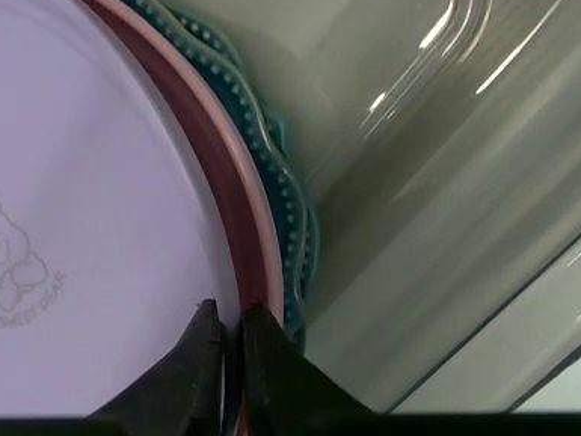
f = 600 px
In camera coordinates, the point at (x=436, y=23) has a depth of 0.200 metres.
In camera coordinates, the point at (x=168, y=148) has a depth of 0.133 metres.
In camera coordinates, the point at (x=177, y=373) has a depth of 0.095 metres.
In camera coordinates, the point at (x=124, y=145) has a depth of 0.150 metres.
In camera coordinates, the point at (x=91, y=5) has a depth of 0.162 metres.
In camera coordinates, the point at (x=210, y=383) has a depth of 0.093 metres.
